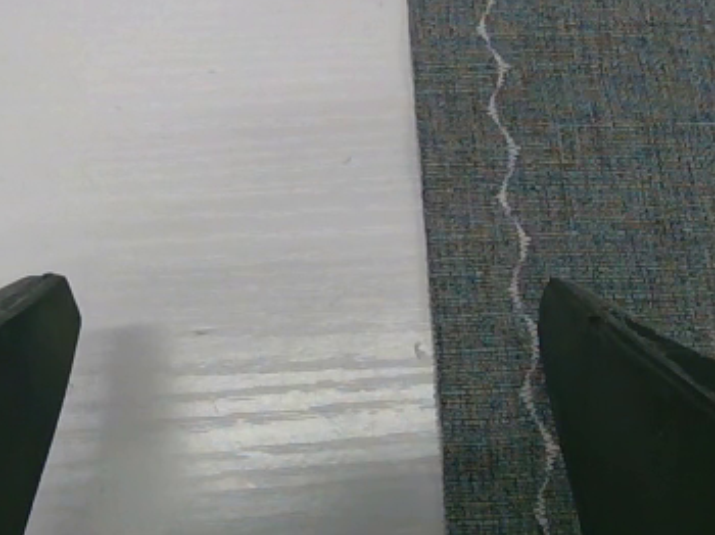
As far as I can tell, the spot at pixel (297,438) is 18 cm from the camera.
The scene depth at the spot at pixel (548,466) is 18 cm.
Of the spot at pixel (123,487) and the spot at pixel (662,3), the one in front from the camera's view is the spot at pixel (123,487).
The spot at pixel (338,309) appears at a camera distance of 19 cm.
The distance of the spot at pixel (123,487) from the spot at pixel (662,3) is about 18 cm.
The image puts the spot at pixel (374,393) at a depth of 18 cm.
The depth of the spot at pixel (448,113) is 20 cm.
